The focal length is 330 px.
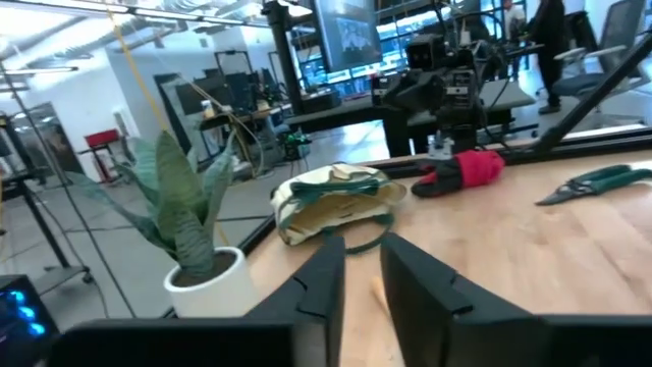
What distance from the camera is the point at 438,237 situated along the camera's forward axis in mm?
476

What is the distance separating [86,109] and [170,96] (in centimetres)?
140.0

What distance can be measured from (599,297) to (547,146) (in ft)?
1.376

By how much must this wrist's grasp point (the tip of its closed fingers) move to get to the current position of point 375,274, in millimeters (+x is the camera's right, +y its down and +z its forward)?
(50, 95, 316)

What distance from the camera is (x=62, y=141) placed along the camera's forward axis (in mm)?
5049

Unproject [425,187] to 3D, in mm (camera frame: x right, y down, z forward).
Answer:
(180, 1, 615)

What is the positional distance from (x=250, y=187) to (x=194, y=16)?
3.144 m

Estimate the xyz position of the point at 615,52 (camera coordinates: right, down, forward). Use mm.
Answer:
(2491, -1163, 2833)

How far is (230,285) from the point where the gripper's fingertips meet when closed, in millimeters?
305

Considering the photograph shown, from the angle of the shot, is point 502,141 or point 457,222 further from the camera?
point 502,141

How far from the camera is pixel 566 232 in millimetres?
409

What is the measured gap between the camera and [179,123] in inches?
197.80

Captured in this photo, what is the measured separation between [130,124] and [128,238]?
257.3 cm

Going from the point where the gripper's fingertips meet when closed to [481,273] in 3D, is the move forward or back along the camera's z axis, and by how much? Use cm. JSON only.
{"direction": "forward", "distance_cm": 26.9}

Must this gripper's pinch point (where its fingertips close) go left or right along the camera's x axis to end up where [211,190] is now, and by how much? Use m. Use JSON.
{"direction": "left", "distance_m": 0.138}

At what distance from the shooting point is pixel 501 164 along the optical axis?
0.593 meters

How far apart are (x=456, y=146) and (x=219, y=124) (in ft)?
14.336

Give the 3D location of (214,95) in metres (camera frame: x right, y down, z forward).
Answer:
(-1.616, -1.292, 4.654)

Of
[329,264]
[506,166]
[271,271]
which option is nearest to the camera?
[329,264]

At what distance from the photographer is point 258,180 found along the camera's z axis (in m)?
4.487

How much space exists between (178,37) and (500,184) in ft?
19.208

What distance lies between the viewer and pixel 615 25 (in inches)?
115.34

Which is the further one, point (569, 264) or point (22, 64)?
point (22, 64)

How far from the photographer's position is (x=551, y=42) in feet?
10.950

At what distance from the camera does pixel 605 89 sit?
1.903ft

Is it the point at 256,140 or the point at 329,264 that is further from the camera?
the point at 256,140

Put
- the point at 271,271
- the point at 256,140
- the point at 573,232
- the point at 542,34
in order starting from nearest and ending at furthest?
1. the point at 573,232
2. the point at 271,271
3. the point at 542,34
4. the point at 256,140
